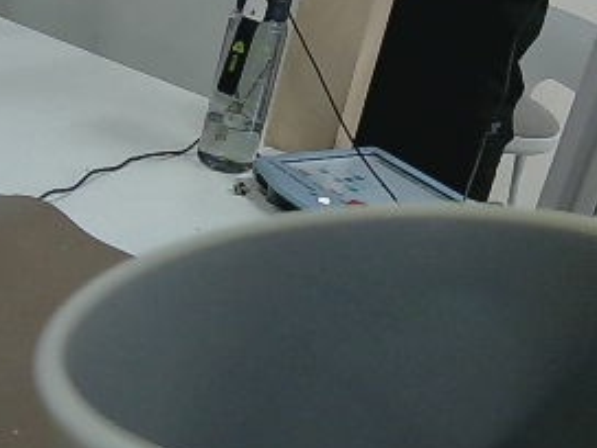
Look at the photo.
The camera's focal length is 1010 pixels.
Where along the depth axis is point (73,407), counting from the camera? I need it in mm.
about 112 mm
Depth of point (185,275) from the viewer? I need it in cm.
about 14.5 cm
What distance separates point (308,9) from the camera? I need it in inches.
about 48.9 in
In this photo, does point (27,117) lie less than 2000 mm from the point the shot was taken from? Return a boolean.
true
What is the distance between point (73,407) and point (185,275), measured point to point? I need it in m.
about 0.036 m
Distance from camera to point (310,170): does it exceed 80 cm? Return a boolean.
true
